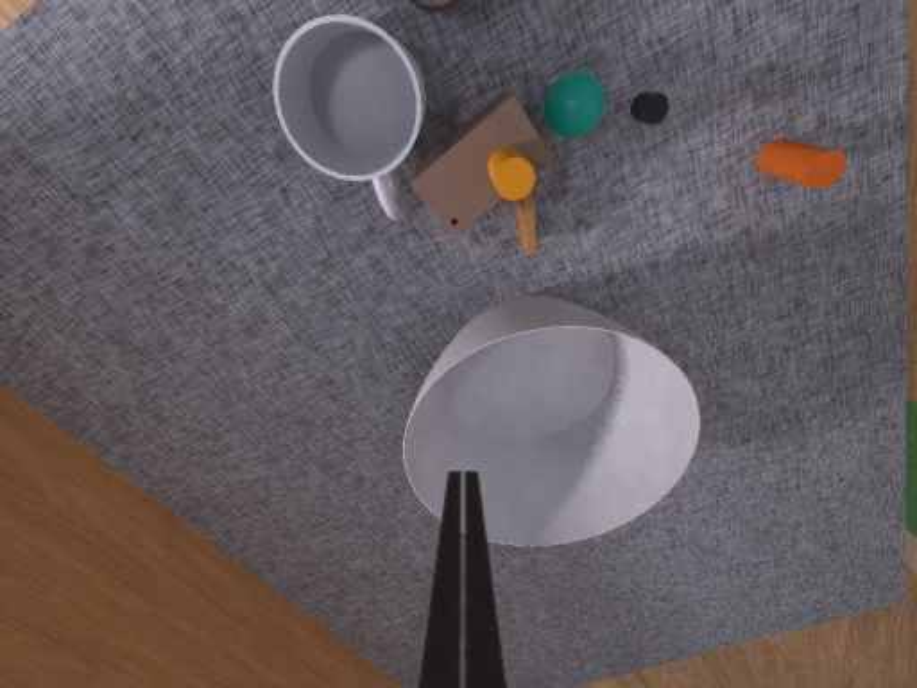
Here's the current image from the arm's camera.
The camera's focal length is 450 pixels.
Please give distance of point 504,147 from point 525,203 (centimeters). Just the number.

6.2

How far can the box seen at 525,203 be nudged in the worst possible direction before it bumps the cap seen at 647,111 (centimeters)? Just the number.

9.0

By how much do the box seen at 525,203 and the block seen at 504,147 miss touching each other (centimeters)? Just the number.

0.9

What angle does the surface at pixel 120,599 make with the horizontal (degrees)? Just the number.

90

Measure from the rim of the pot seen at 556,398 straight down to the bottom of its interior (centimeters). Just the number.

11.2

